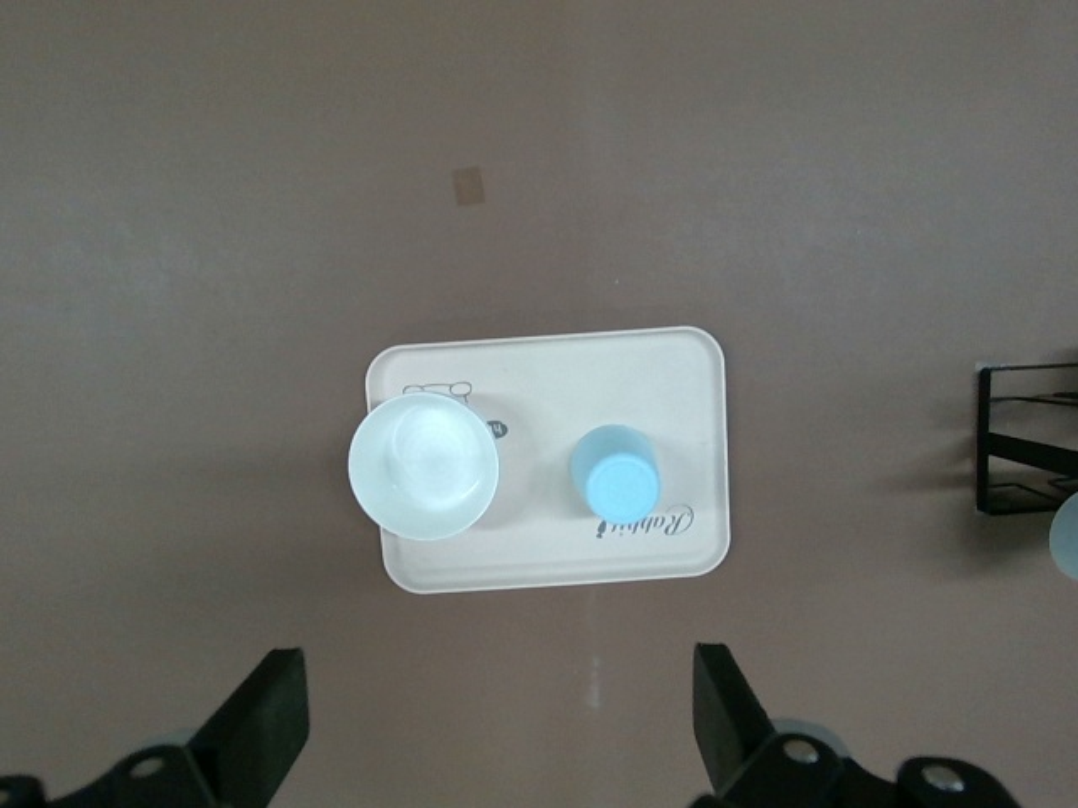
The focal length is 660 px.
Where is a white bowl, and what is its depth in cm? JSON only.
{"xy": [425, 468], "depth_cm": 55.6}
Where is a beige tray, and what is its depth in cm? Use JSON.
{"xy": [674, 362], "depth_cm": 55.9}
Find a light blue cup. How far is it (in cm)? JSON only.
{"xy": [615, 472], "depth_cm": 48.4}
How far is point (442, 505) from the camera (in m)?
0.56
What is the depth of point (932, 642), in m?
0.59
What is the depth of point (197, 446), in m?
0.57
